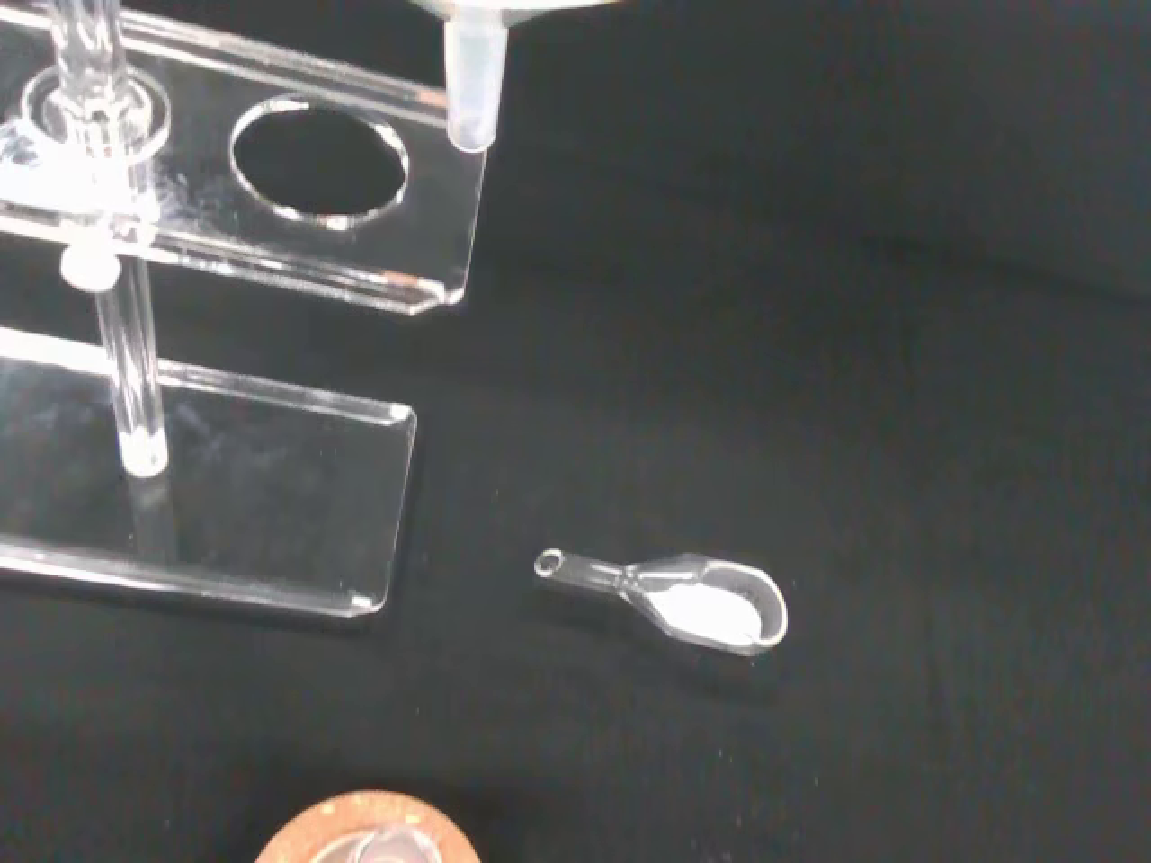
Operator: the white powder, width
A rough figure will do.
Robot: 2 centimeters
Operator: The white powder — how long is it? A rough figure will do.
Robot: 5 centimeters
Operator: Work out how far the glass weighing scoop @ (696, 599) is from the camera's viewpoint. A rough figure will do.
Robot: 46 centimeters
